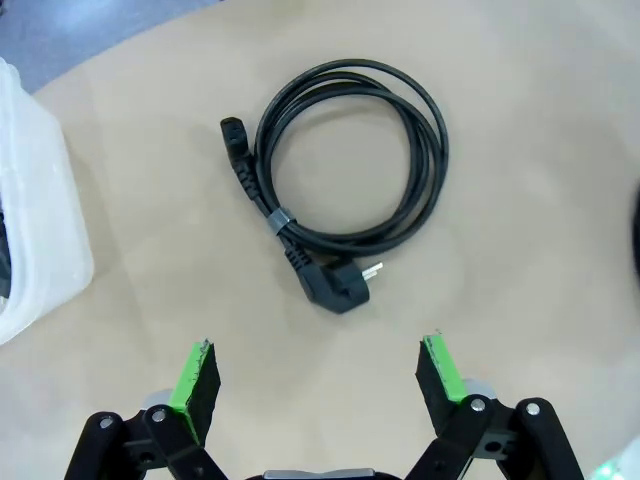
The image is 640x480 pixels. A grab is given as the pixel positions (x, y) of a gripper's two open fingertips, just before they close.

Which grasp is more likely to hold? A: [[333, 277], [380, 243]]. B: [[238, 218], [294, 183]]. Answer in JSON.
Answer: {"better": "B", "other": "too_narrow"}

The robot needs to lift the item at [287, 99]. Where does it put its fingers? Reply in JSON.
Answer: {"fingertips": [[246, 246], [329, 202]]}

